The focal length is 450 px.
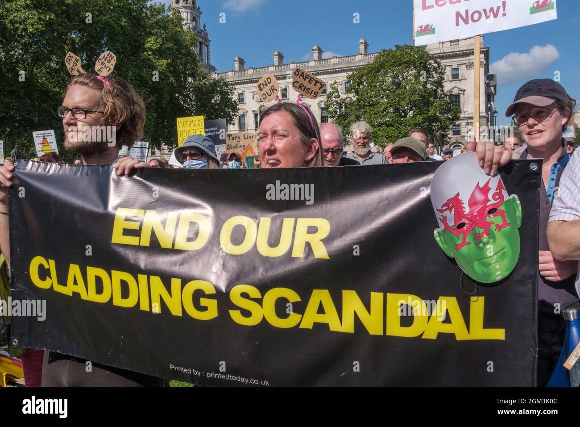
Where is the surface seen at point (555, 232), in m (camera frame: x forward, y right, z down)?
(1.90, 1.12, 0.08)

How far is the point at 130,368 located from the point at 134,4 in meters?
31.4

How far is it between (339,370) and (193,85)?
37.2 metres

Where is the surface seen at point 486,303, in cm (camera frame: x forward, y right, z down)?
(183, 80, 36)

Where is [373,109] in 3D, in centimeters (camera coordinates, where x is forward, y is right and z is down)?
(4200, 774, -970)

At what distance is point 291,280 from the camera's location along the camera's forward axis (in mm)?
2008

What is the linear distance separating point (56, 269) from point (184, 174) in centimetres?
90

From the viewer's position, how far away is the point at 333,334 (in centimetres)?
194

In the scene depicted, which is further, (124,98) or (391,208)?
(124,98)

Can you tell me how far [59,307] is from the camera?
242cm

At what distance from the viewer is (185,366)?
213 centimetres

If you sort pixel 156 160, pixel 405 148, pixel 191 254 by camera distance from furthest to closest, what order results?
pixel 156 160 → pixel 405 148 → pixel 191 254

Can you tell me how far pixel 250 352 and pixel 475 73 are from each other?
2281mm

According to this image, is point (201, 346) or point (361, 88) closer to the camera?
point (201, 346)

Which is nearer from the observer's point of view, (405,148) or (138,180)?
(138,180)

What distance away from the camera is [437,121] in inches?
1590

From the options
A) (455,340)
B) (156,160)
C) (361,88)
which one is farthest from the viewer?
(361,88)

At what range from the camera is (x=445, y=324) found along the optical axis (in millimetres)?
1847

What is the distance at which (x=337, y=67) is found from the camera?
6394 cm

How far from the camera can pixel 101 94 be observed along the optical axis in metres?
2.28

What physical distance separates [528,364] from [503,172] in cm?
77

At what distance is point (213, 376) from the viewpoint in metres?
2.09
